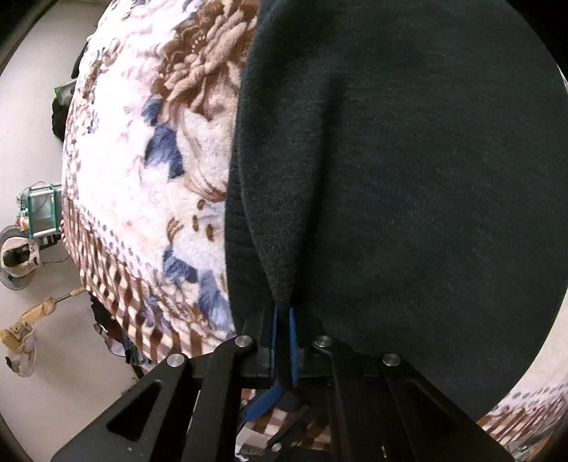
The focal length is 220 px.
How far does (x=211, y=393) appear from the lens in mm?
40

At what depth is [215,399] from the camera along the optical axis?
39 millimetres

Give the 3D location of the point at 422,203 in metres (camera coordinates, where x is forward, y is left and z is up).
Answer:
(0.073, -0.055, 0.015)

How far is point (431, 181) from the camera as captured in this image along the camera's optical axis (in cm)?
7.0

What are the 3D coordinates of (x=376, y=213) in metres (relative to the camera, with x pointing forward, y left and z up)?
(0.080, -0.036, 0.011)

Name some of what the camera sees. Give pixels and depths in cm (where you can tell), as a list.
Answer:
- patterned blanket (149,185)
- dark garment (408,177): 7.3 cm

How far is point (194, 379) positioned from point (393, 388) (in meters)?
0.054

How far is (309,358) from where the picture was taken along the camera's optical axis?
0.058 meters

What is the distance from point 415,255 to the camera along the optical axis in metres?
0.078

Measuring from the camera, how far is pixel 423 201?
73 millimetres

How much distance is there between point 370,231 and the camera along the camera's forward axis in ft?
0.270

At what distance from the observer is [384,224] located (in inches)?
3.15
